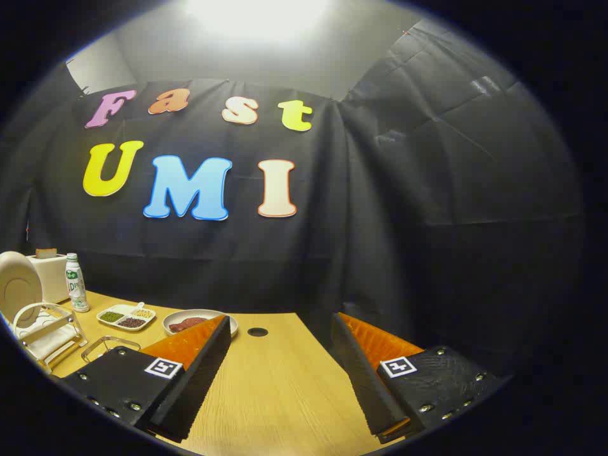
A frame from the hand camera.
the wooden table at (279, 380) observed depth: 23.5 cm
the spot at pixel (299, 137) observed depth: 100.3 cm
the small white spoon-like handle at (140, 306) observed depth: 42.3 cm
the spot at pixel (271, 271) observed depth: 79.7 cm
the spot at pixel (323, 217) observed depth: 93.2 cm
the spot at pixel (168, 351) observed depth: 7.0 cm
